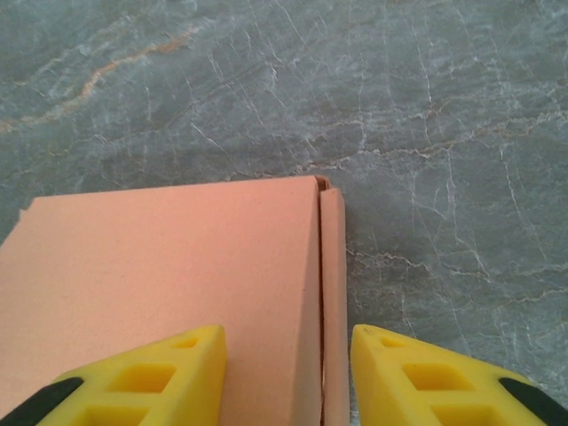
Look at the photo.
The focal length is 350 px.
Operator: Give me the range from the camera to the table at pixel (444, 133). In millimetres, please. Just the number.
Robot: 159
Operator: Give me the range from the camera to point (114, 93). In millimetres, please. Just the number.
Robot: 218
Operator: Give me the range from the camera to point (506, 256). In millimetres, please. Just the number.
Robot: 145
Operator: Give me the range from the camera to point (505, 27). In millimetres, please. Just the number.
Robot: 159
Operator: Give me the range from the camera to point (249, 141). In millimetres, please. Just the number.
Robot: 187
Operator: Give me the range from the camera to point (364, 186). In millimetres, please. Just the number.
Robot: 166
